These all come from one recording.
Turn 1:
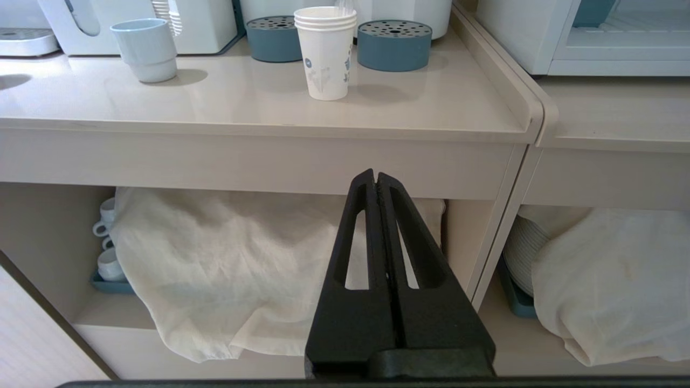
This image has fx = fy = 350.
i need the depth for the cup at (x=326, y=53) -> About 41.7 cm.
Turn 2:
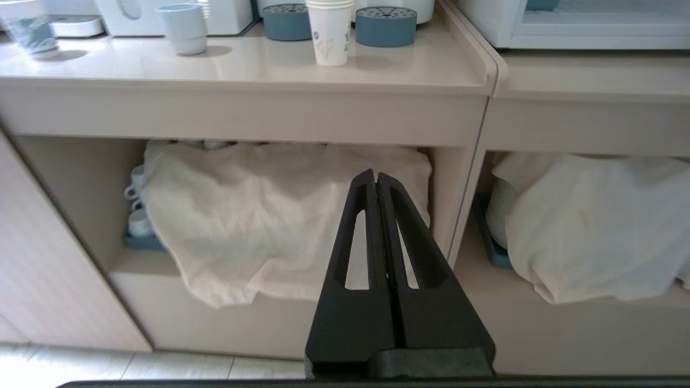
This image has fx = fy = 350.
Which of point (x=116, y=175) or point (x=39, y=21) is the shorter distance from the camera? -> Point (x=39, y=21).
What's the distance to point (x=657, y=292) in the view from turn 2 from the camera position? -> About 79.8 cm.
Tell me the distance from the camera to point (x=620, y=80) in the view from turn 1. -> About 50.7 cm.
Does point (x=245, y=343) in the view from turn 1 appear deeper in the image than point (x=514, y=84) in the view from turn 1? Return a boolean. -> True
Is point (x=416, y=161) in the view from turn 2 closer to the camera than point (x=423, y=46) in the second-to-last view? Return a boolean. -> False
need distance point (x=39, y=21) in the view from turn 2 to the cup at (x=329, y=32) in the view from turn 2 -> About 50.3 cm.
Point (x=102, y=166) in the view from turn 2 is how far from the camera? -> About 83.9 cm.
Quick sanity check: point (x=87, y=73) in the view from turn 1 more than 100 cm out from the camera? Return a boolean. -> False
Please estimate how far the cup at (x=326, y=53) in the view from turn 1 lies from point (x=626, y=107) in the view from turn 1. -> About 38.3 cm.
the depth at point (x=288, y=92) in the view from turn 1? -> About 48.1 cm.
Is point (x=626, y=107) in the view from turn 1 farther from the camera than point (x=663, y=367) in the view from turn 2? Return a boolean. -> False
